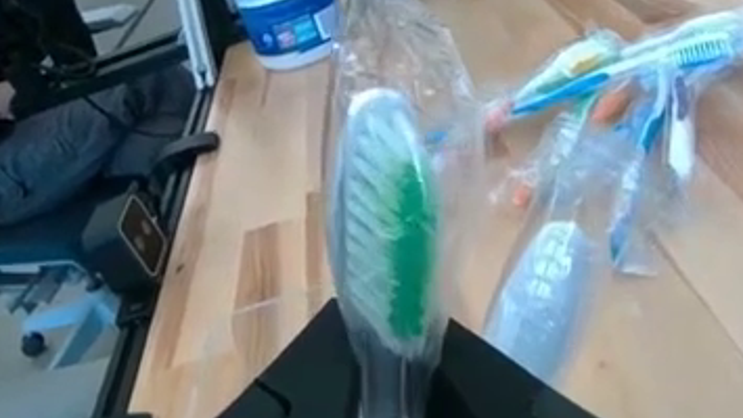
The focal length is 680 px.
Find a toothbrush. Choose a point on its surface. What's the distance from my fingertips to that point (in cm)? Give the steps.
Where the fingertips would meet: at (381, 327), depth ≈ 10.9 cm
Toothbrush: at (367, 272), depth ≈ 8.9 cm
Ahead = object depth − fingertip depth = 8.9 − 10.9 = -2.0 cm
Right of the fingertips ≈ -0.4 cm
Down from the fingertips ≈ -1.1 cm
Straight-line distance = √(ahead² + right² + down²) = √((-2.0)² + (-0.4)² + (-1.1)²) = 2.3 cm
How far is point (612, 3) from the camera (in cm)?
55.0
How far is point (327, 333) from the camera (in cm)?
9.0
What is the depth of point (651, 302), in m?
0.294
